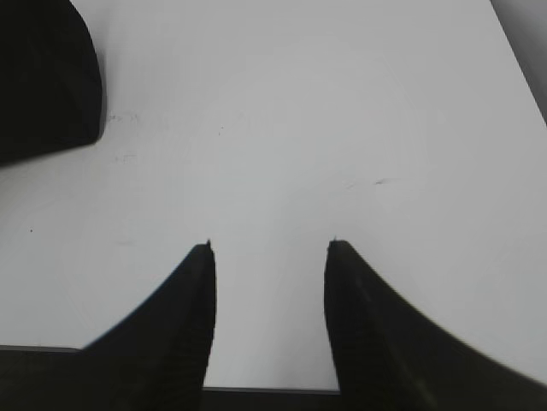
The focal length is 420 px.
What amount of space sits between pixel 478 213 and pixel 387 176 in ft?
0.263

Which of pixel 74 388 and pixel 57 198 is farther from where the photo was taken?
pixel 57 198

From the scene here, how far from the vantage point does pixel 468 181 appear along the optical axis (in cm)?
37.3

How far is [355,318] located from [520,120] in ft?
1.308

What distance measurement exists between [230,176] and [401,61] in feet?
0.756

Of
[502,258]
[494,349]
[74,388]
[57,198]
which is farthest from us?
[57,198]

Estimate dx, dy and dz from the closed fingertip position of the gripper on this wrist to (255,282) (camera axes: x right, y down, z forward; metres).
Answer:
(-0.015, 0.048, 0.212)

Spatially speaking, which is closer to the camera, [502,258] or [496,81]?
[502,258]

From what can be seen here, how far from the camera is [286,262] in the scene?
1.117 ft

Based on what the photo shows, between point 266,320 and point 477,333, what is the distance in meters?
0.153

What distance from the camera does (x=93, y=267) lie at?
347mm

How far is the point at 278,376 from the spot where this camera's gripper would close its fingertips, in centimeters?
20.4

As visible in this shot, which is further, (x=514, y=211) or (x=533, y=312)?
(x=514, y=211)

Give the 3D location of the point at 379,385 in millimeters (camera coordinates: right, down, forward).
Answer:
(18, 33, 72)

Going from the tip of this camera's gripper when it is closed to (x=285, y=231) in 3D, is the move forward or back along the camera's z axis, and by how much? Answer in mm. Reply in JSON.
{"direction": "forward", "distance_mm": 234}

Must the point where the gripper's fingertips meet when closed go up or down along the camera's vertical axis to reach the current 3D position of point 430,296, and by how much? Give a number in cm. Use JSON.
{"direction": "down", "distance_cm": 5.5}

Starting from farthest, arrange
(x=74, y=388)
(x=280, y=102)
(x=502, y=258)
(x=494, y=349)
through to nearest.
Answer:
(x=280, y=102) → (x=502, y=258) → (x=494, y=349) → (x=74, y=388)

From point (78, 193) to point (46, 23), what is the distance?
147 mm

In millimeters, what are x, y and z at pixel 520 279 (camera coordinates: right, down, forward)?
(188, 69, 326)

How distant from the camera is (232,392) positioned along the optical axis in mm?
293

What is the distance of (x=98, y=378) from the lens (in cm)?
6.1

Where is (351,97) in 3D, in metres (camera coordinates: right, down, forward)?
(0.079, -0.096, 0.434)

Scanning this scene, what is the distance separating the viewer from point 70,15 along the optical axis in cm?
41.8

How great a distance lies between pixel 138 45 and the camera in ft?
1.624

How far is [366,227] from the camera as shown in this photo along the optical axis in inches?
13.95

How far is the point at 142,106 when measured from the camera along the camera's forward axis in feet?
1.452

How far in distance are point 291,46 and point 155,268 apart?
28.9cm
